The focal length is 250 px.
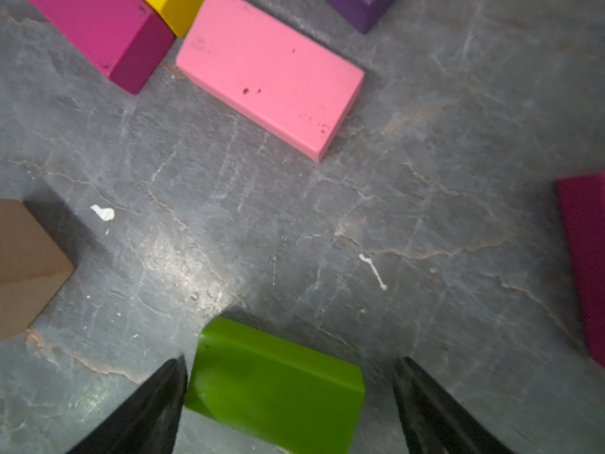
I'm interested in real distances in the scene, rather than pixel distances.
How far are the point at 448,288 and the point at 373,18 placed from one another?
94 millimetres

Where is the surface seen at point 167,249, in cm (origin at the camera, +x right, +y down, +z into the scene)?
(-5.7, 0.9, 10.5)

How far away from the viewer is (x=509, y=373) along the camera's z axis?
0.096m

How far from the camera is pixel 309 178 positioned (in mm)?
100

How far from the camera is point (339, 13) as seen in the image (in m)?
0.097

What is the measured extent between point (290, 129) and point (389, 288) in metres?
0.065

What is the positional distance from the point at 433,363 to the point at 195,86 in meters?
0.138

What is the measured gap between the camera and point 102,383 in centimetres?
10.9

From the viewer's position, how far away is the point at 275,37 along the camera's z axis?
0.084 m

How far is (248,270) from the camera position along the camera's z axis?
0.337 feet

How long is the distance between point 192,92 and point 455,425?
0.437ft

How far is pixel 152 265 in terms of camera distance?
0.106 metres

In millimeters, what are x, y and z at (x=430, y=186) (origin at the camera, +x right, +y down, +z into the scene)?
(47, -14, 96)

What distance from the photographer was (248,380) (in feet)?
0.290

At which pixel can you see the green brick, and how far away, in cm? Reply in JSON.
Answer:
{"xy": [276, 389], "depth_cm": 8.8}
